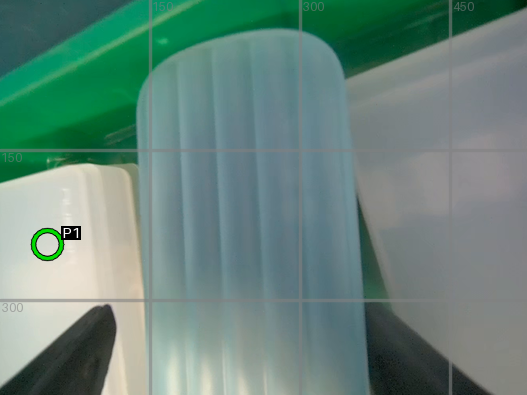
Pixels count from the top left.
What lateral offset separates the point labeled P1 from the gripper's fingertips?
Left by 7 cm.
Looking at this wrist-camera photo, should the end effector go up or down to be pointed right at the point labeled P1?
Up.
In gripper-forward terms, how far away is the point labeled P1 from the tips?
Roughly 2 cm.
